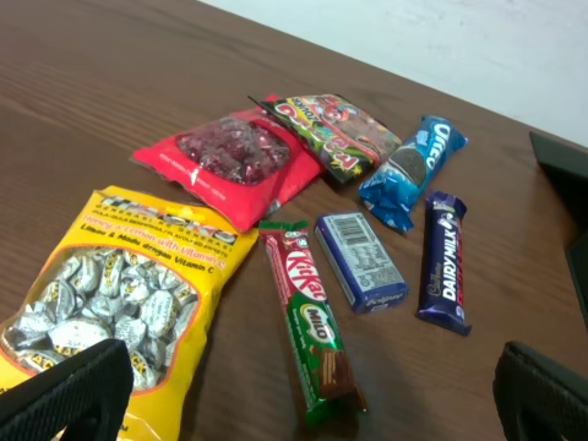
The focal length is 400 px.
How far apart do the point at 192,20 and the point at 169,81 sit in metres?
0.172

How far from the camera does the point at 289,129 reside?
1.124 ft

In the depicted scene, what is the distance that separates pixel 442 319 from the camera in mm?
274

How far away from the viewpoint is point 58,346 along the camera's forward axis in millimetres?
192

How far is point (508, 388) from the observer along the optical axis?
0.087m

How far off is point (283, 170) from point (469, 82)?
40.1 cm

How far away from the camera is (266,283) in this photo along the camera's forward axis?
10.73 inches

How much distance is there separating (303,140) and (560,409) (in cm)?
29.0

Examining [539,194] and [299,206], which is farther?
[539,194]

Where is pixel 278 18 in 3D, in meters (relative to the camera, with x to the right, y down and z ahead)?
(-0.022, -0.300, 0.592)

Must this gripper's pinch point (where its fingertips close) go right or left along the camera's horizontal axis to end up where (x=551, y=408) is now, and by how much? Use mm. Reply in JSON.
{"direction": "right", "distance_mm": 45}

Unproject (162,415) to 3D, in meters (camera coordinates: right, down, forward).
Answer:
(-0.060, 0.089, 0.183)

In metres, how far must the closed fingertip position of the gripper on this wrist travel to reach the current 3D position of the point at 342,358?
0.143

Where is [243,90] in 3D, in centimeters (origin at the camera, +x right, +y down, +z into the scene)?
(-5.6, -14.4, 44.2)

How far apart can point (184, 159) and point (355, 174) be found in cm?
14.2

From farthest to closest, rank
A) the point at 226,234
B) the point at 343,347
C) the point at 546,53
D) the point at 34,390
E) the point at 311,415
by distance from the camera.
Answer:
the point at 546,53
the point at 226,234
the point at 343,347
the point at 311,415
the point at 34,390

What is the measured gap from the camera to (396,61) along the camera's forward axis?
583 millimetres

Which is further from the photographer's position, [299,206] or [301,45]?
[301,45]

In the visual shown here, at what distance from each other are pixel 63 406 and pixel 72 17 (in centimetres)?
51.6

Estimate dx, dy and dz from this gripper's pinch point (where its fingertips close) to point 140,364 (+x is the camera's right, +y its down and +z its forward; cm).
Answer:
(-7.7, 3.6, 9.9)

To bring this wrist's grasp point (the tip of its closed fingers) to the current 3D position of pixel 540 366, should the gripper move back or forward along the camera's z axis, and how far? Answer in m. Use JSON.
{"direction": "back", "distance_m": 0.019}

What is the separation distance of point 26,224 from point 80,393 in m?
0.227

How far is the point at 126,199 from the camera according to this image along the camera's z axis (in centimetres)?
27.8

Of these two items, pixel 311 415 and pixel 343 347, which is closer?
pixel 311 415

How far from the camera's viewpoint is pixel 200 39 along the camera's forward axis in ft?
1.648

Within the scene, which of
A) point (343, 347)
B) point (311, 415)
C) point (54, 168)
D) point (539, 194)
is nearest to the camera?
point (311, 415)

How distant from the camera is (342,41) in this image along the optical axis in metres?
0.587
